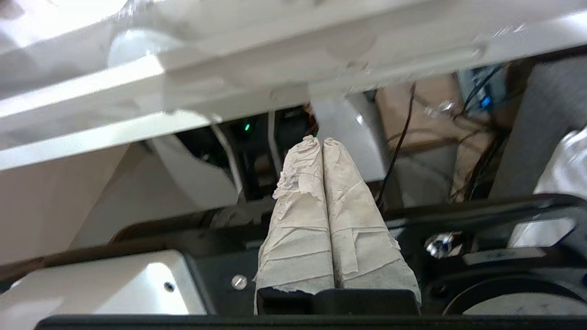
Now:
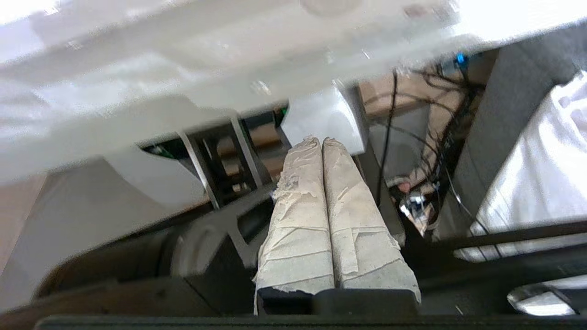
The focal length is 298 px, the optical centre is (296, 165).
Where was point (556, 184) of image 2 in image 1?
hidden
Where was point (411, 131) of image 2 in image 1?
[438, 167]
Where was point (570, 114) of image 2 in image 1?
[582, 159]
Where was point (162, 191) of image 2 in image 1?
[203, 193]
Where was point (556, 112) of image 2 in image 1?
[567, 157]
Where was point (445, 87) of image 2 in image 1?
[472, 128]
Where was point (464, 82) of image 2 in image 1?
[492, 124]
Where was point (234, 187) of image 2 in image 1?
[264, 195]
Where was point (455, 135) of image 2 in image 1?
[483, 177]
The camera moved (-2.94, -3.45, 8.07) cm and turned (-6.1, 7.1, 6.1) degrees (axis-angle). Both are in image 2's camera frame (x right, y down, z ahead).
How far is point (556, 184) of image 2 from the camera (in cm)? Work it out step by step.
Match in image 1: hidden, so can't triangulate
Depth ≈ 55.6 cm
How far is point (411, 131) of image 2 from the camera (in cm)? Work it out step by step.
Match in image 1: (438, 167)
Lens distortion: small
Corrected for the turn = (438, 167) rotated by (6.1, -7.1, -6.1) degrees = (394, 123)
Parallax in x = 394 - 411 = -17 px
Pixels from centre = 394 - 296 = 98 px
Depth = (focal length · move right - pixels from centre · move ahead) / parallax = (298 · (-2.94) - 98 · 8.07) / (-17) = (-876.12 - 790.86) / (-17) = -1666.98 / (-17) = 98.1 cm
